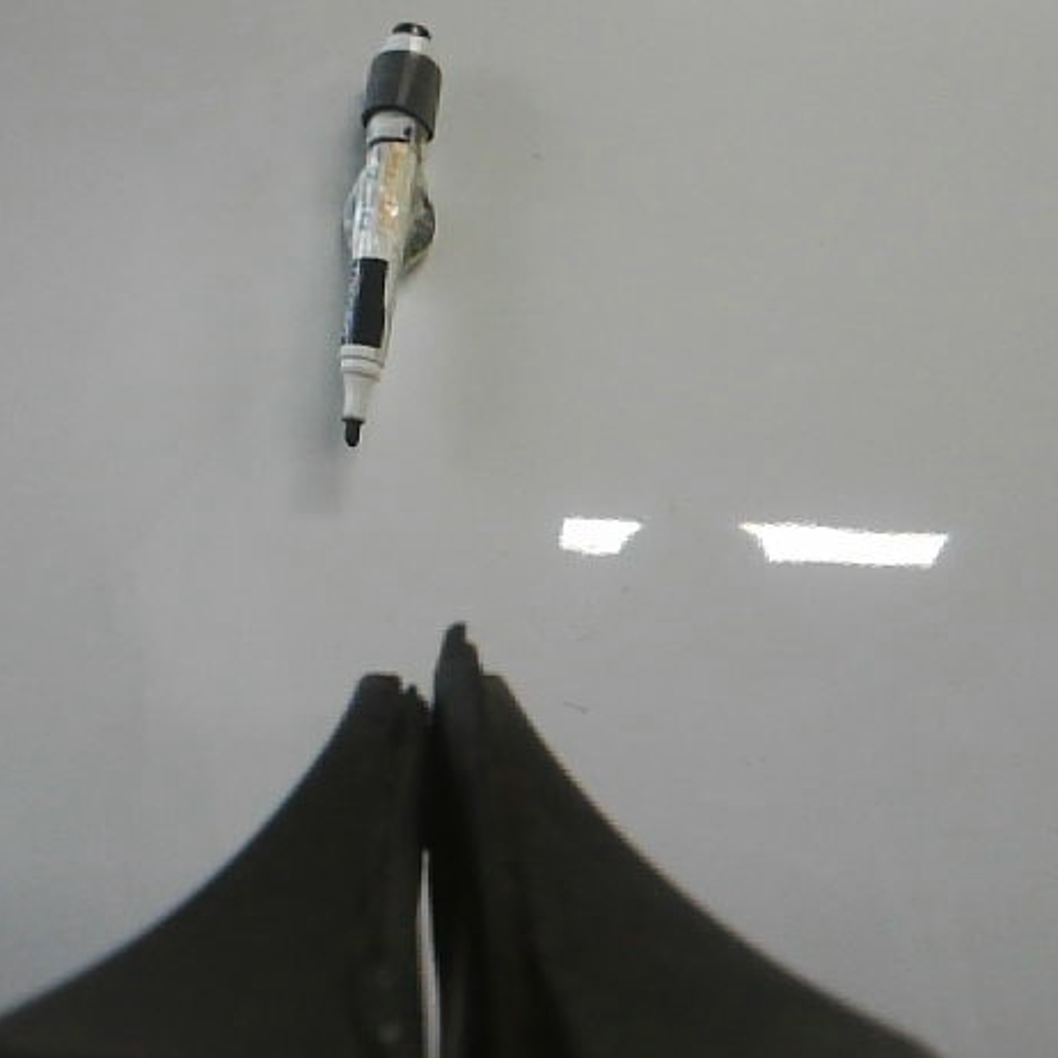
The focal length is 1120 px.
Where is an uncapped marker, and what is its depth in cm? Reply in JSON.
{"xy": [381, 220], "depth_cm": 35.2}
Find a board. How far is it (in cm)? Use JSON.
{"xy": [802, 278], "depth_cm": 37.0}
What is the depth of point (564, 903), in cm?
7.6
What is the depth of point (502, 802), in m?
0.093
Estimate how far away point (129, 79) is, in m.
0.386
